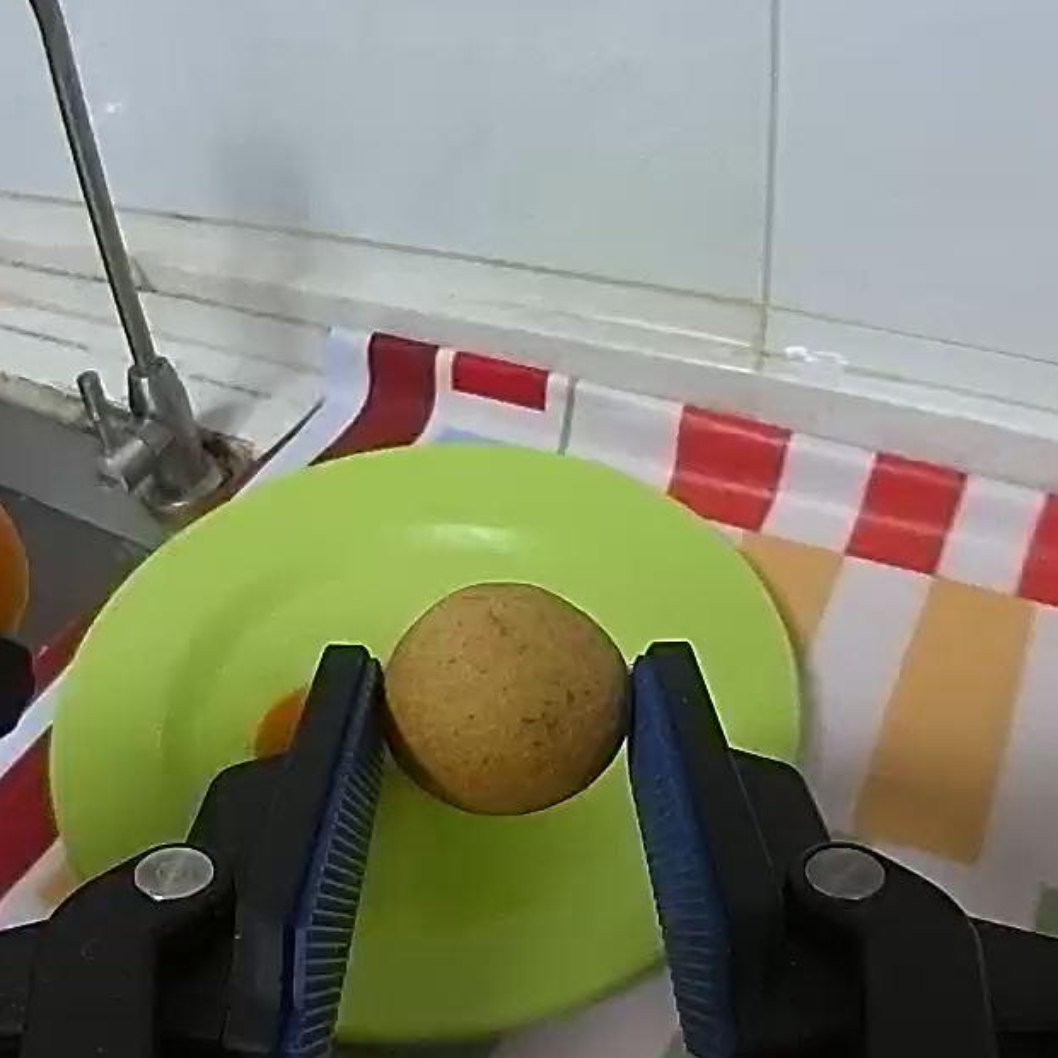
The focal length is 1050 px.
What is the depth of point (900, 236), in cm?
33.0
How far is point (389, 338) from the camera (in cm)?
43.5
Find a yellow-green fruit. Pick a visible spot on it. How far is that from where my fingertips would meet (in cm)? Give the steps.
Where the fingertips would meet: pixel (514, 682), depth ~ 12.9 cm
Yellow-green fruit: pixel (504, 693), depth ~ 11.1 cm
Forward = object depth - fingertip depth = 11.1 - 12.9 = -1.8 cm
Right of the fingertips ~ -0.1 cm
Down from the fingertips ~ -0.4 cm
Distance = sqrt(forward**2 + right**2 + down**2) = sqrt((-1.8)**2 + (-0.1)**2 + (-0.4)**2) = 1.8 cm
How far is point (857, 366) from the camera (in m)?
0.36
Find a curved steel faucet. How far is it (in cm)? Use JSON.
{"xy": [152, 446], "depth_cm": 40.2}
